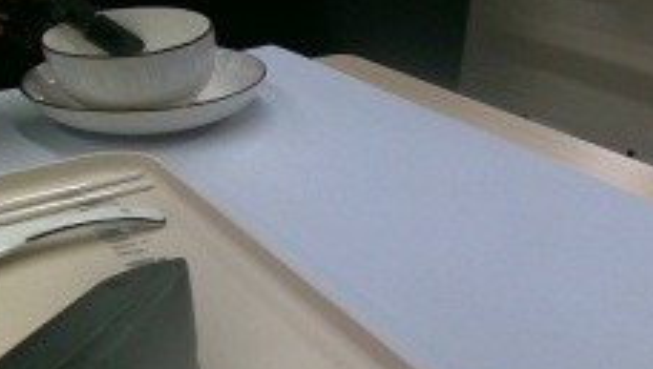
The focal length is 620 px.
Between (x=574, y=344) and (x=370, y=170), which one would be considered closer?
(x=574, y=344)

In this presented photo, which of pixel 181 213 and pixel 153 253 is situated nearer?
pixel 153 253

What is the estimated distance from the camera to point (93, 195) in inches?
15.73

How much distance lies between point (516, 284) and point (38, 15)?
0.375 m

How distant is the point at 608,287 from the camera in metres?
0.303

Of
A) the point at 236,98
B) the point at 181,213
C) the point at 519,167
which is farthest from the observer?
the point at 236,98

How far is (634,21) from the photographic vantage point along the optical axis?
147.7cm

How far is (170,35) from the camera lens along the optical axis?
54.5 centimetres

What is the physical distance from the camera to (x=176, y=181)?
39.5cm

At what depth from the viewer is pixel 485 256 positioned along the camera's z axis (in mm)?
333

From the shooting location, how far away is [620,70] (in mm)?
1538

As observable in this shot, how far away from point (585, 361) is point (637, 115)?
1.472 meters

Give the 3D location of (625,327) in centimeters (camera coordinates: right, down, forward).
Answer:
(14.2, 6.8, 27.4)

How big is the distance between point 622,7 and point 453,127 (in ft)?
4.068

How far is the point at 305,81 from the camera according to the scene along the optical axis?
0.604m

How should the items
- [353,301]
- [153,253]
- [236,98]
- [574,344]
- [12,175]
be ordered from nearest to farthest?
[574,344] < [353,301] < [153,253] < [12,175] < [236,98]

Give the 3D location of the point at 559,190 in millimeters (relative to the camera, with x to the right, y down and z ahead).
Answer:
(156, 3, 400)

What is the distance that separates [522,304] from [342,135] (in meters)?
0.232

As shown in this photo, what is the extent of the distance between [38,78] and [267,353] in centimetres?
35.3

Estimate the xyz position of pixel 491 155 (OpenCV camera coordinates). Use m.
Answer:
(0.121, -0.021, 0.450)

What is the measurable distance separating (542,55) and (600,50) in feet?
0.599

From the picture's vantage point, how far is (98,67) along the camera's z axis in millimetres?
465

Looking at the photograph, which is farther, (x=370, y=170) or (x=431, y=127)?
(x=431, y=127)
